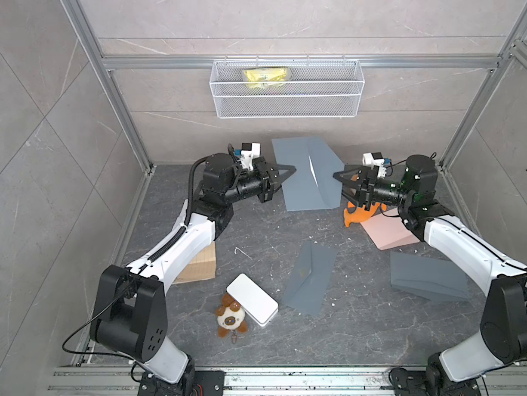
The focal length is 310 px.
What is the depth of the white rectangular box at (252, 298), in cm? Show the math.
Edges: (232, 278), (272, 318)
Physical size ≈ 15.5 cm
Size in the image = √((272 − 232)² + (318 − 278)²) = 57 px
Distance from the camera = focal length × physical size / size in the image = 310 × 15.5 / 57 = 84.3 cm
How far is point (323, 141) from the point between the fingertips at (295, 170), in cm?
11.8
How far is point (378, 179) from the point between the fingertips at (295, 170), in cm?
19.6
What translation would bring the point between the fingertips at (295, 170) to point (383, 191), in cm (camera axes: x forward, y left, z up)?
-4.7, -19.9, -5.1
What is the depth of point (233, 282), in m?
0.87
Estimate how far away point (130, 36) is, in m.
0.89
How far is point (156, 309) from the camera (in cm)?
45.2
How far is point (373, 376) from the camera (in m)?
0.77
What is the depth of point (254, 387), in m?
0.77
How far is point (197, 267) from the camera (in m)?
0.94
